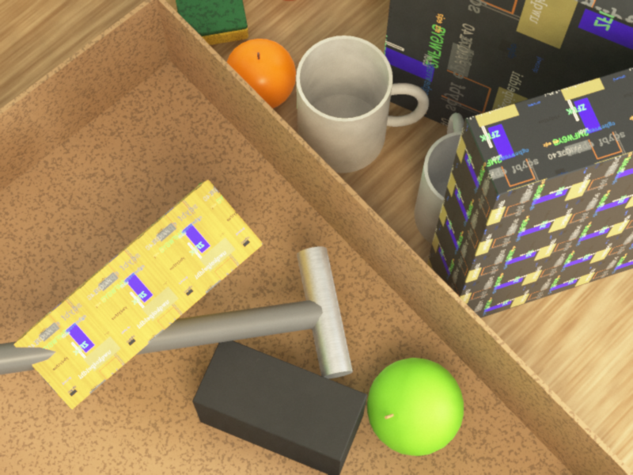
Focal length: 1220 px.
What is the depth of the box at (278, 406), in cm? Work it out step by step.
True size ~ 13.5 cm
Edge pixels: (203, 376), (354, 437)
Size in the image = sqrt((354 - 203)**2 + (437 - 376)**2) = 163 px
Depth = focal length * true size / size in the image = 1220 * 13.5 / 163 = 101.0 cm
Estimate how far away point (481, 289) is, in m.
1.035
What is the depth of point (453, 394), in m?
1.028
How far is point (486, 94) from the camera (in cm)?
110.7
